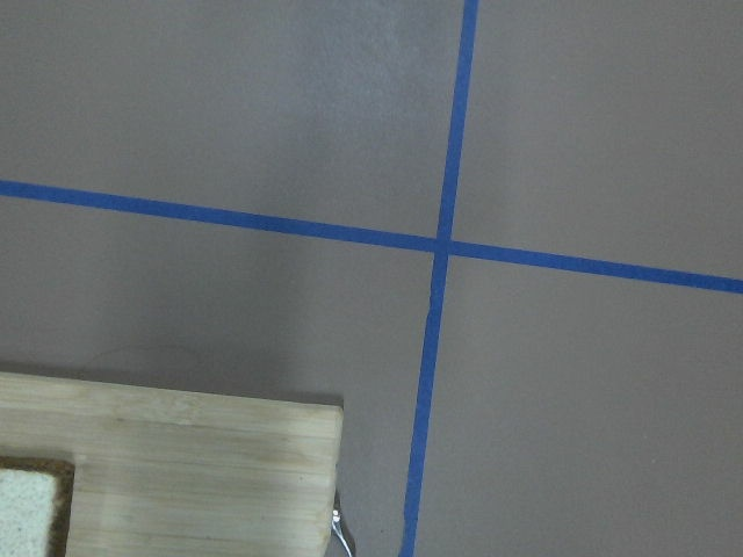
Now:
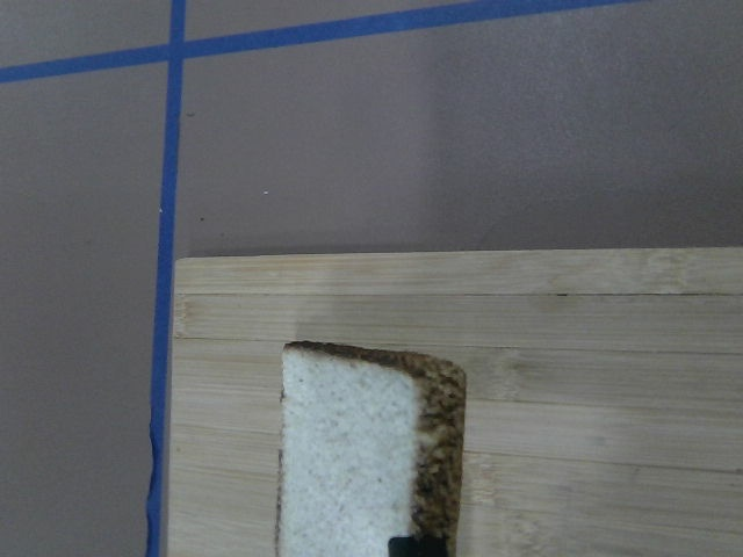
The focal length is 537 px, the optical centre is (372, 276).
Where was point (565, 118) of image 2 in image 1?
[152, 292]
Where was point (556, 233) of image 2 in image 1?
[134, 371]
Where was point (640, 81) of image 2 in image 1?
[202, 276]
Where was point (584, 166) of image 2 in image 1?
[159, 327]
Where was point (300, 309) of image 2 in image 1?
out of view
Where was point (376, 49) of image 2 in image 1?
[24, 210]
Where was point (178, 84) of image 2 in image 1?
out of view
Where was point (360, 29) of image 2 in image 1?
[13, 191]
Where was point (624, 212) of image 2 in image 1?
[179, 362]
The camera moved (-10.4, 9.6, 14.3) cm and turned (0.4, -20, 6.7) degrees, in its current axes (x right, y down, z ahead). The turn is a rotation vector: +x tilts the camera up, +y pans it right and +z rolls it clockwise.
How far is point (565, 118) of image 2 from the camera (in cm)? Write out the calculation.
Same point in image 1: (152, 292)
Lens distortion: small
With the camera's turn undone = (152, 292) rotated by (-0.4, 20, -6.7) degrees = (353, 308)
Parallax in x = 353 - 565 = -212 px
Pixels from centre = 353 - 372 = -19 px
Depth = (focal length * move right - pixels from centre * move ahead) / parallax = (537 * (-10.4) - (-19) * 14.3) / (-212) = (-5584.8 - (-271.7)) / (-212) = -5313.1 / (-212) = 25.1 cm
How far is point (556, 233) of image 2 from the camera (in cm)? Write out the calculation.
Same point in image 1: (134, 371)
Lens distortion: small
With the camera's turn undone = (134, 371) rotated by (-0.4, 20, -6.7) degrees = (346, 382)
Parallax in x = 346 - 556 = -210 px
Pixels from centre = 346 - 372 = -26 px
Depth = (focal length * move right - pixels from centre * move ahead) / parallax = (537 * (-10.4) - (-26) * 14.3) / (-210) = (-5584.8 - (-371.8)) / (-210) = -5213 / (-210) = 24.8 cm
